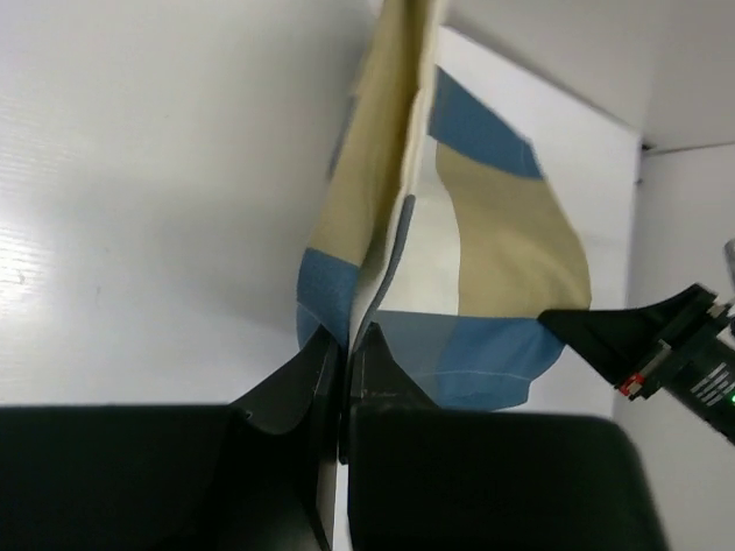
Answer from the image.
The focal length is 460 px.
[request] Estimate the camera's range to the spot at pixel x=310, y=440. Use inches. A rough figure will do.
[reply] Around 3 in.
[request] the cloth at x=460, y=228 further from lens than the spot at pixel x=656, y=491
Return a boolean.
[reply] False
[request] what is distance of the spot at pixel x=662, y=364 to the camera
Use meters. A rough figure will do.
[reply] Close to 0.34 m.
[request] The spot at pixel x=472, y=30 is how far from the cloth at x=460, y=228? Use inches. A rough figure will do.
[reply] That's roughly 10 in.
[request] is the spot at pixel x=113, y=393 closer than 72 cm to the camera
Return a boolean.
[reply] True
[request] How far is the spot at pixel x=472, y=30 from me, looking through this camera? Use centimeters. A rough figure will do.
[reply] Roughly 50 cm from the viewpoint.
